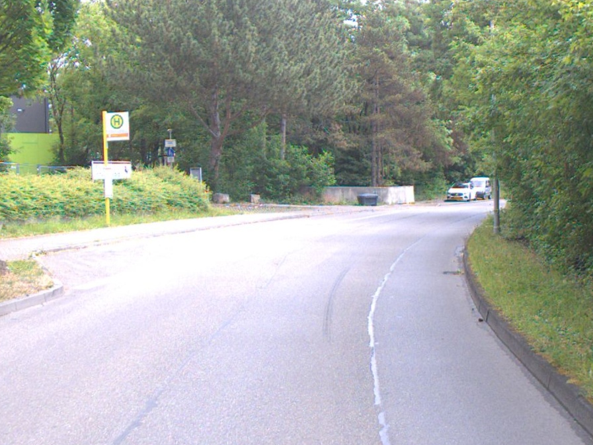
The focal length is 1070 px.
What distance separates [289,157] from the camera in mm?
73563

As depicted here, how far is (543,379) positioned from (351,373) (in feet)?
5.20

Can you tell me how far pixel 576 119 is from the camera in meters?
13.7

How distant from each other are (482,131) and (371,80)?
161ft

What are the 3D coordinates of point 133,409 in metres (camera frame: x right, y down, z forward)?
(-1.14, 1.25, 7.50)

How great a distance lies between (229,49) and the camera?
169ft

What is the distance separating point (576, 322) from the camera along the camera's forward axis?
10349 mm

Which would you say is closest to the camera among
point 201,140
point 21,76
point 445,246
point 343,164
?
point 21,76

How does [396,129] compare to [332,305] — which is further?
[396,129]

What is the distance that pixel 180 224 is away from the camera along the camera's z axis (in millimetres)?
34575

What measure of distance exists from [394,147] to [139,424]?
63.2m

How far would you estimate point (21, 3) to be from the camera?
12.7 m

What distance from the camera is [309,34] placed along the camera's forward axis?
5839 centimetres

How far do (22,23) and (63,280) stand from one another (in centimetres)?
439

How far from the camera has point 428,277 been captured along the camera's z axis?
1807 centimetres

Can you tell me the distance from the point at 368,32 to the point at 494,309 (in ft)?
196

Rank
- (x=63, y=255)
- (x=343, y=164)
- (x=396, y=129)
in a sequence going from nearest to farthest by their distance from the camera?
(x=63, y=255) < (x=396, y=129) < (x=343, y=164)

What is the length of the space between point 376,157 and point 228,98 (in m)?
17.5

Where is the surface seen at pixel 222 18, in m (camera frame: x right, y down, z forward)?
(-3.65, -9.58, 52.29)

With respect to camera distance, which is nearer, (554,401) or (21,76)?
(554,401)

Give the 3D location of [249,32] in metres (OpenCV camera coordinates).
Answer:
(-2.42, -9.36, 54.92)

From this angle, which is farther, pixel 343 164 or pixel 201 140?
pixel 343 164

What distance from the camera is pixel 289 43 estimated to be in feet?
184
